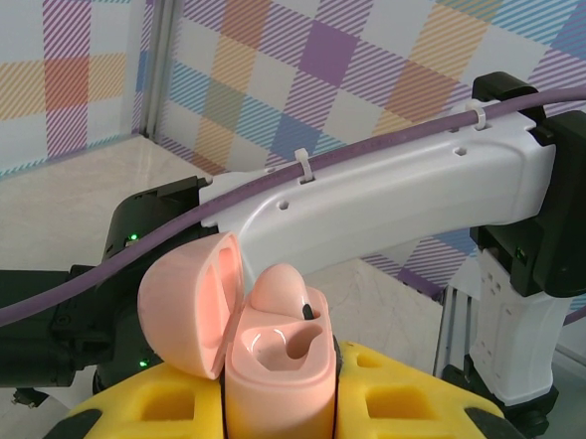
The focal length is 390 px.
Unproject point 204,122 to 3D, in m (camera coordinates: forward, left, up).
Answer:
(0.855, 0.195, 0.214)

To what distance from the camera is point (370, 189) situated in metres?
0.19

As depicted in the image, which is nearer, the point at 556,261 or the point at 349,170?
the point at 349,170

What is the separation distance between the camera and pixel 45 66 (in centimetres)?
60.4

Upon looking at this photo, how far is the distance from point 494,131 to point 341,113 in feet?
1.81

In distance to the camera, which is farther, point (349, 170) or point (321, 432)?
point (349, 170)

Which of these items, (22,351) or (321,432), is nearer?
(321,432)

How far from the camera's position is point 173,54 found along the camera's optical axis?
2.670 ft

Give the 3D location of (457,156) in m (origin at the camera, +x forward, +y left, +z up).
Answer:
(0.196, -0.081, 0.031)

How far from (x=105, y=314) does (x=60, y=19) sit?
0.60m

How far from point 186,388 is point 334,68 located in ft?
2.32

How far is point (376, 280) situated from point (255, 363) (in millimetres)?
666

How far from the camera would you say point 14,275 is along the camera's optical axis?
21.8 centimetres

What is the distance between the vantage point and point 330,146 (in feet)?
2.50

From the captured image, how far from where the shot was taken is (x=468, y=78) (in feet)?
2.05

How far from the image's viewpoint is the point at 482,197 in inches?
8.11

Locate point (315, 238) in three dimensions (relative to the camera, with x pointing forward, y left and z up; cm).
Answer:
(20.3, -1.2, -1.0)

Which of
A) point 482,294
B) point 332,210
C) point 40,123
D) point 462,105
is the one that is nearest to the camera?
point 332,210

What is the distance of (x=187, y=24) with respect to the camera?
2.547ft

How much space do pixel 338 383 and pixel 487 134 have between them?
0.17 meters

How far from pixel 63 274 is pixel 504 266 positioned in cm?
30.0

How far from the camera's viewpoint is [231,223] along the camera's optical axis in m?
0.19

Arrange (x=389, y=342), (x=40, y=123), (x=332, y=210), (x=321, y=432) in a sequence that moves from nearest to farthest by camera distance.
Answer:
1. (x=321, y=432)
2. (x=332, y=210)
3. (x=389, y=342)
4. (x=40, y=123)
